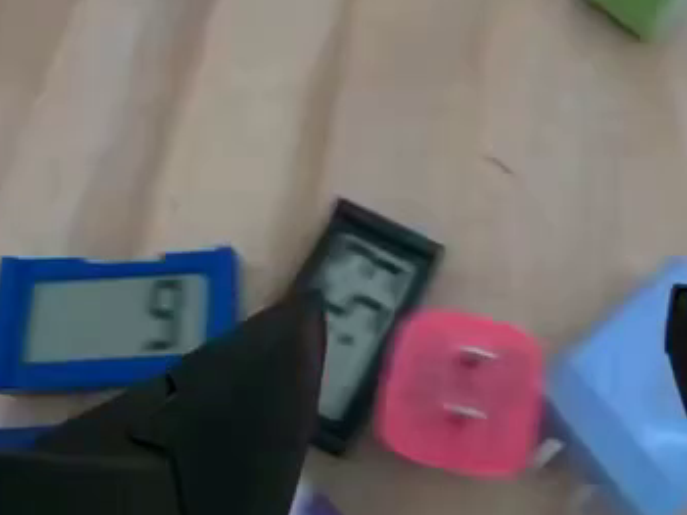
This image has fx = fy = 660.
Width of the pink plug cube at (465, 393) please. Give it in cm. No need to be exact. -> Approximately 4 cm.
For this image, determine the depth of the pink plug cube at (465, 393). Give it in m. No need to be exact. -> Approximately 0.14 m.
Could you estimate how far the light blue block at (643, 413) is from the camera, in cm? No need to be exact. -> Approximately 16 cm.
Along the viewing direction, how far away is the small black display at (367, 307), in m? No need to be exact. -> Approximately 0.17 m.
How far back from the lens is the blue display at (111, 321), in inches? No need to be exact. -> Approximately 7 in.
